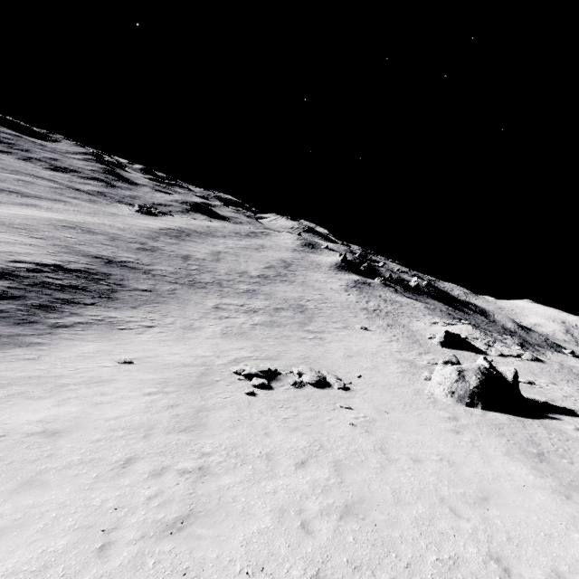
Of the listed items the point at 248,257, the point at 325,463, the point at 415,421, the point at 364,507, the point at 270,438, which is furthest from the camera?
the point at 248,257

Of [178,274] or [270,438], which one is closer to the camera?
[270,438]

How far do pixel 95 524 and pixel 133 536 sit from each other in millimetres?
969

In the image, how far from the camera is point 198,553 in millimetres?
5871

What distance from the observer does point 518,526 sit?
24.5 ft

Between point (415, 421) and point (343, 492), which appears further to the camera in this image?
point (415, 421)

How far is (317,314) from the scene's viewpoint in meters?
44.9

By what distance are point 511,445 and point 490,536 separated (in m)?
6.55

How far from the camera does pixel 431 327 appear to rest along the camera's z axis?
4550cm

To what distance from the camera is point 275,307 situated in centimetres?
4397

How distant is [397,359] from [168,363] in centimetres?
2007

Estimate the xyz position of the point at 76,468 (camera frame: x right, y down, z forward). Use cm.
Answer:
(-590, 495, 802)

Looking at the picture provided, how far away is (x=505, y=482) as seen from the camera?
930 centimetres

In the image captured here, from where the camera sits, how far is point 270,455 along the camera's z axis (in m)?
9.52

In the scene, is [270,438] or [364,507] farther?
[270,438]

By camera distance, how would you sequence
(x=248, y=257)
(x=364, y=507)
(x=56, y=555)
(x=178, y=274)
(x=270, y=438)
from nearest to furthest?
(x=56, y=555)
(x=364, y=507)
(x=270, y=438)
(x=178, y=274)
(x=248, y=257)

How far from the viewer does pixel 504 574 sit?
6.08 m

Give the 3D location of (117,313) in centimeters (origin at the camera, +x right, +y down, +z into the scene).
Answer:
(-1485, 207, 2494)

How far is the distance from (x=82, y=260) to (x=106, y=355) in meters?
22.9

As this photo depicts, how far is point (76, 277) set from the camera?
93.9ft

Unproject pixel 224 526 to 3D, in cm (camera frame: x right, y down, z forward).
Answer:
(-147, 538, 656)

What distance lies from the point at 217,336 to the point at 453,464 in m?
19.4

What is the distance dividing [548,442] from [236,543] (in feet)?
46.2
